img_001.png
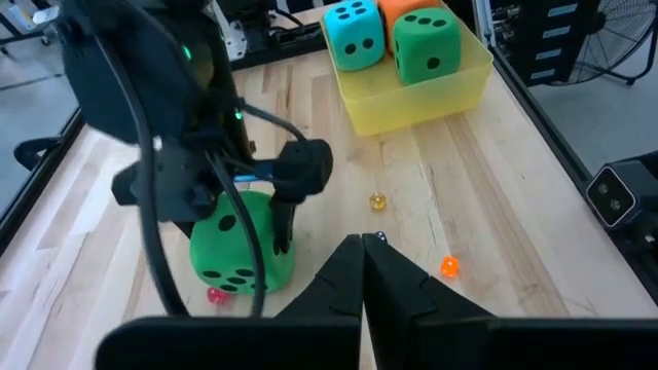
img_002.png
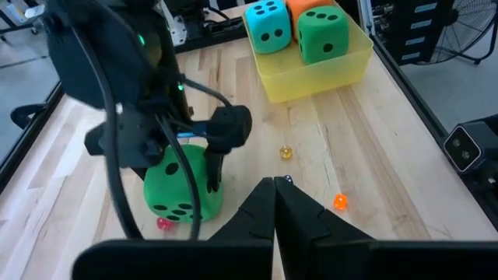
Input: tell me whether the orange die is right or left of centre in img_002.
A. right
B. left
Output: A
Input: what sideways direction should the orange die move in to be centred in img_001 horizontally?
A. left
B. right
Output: A
